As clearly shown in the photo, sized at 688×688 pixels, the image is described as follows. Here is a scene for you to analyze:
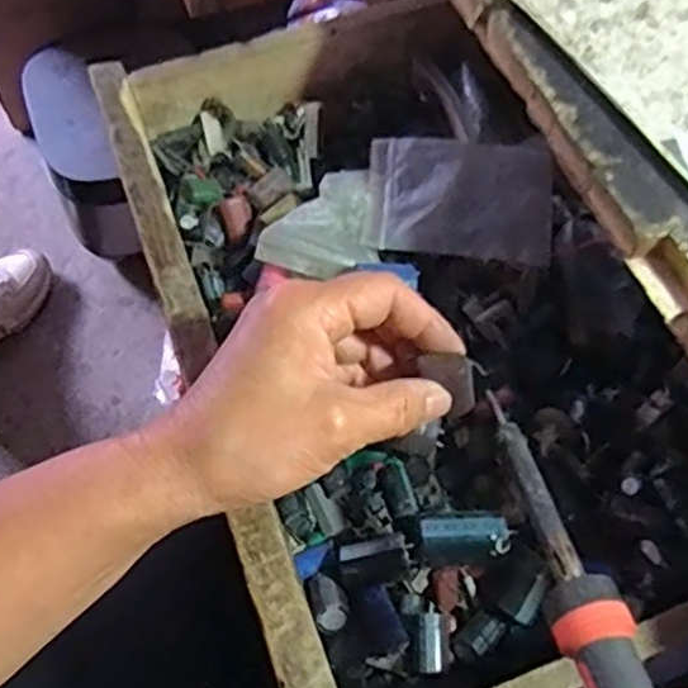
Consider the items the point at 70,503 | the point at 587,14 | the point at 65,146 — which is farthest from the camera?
the point at 65,146

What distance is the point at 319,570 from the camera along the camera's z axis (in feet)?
1.219

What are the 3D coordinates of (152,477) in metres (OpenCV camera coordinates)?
(-0.069, 0.048, 0.281)

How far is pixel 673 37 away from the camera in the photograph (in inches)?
13.54

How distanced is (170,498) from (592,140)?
221 millimetres

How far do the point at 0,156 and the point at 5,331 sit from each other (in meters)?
0.364

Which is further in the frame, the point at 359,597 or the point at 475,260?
the point at 475,260

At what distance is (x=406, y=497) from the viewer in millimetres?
382

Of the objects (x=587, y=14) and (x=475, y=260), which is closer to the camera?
(x=587, y=14)

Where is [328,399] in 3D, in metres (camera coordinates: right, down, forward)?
(-0.006, 0.021, 0.286)

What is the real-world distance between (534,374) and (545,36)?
17.2 centimetres

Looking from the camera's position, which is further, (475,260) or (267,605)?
(475,260)

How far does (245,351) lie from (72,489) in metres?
0.080

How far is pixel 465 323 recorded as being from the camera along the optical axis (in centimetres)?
42.4

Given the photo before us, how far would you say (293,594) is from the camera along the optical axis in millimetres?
311

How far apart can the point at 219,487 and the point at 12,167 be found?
121.6 centimetres

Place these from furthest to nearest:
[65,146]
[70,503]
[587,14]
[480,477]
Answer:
1. [65,146]
2. [480,477]
3. [587,14]
4. [70,503]

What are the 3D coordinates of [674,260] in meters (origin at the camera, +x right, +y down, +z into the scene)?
(0.129, -0.033, 0.299)

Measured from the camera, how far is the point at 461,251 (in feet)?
1.361

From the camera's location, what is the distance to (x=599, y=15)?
13.79 inches

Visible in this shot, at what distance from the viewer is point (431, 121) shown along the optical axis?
0.481m

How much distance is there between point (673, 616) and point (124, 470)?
0.225 metres

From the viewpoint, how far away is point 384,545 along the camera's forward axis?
0.358 meters
